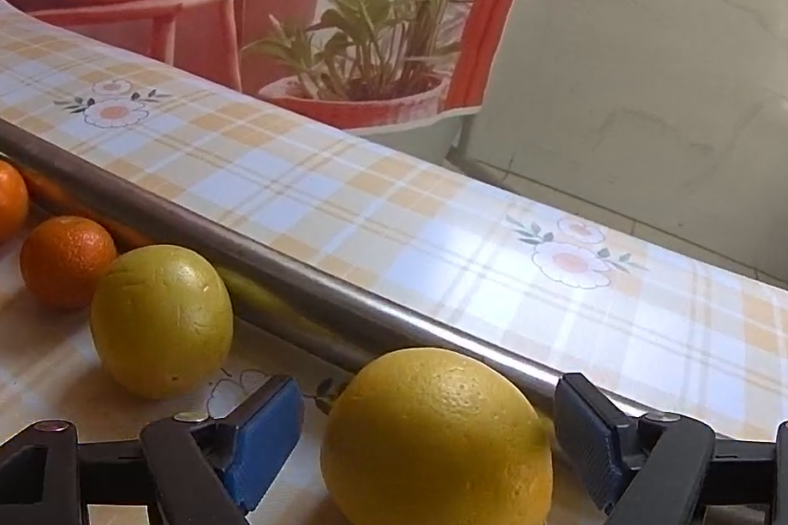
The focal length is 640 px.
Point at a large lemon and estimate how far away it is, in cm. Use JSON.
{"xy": [436, 459], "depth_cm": 14.1}
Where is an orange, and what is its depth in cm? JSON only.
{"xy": [64, 253], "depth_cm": 19.9}
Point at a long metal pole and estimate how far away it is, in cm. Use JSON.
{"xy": [283, 296], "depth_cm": 20.8}
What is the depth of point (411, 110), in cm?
105.7
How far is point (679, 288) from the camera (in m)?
0.299
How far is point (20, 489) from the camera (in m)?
0.069
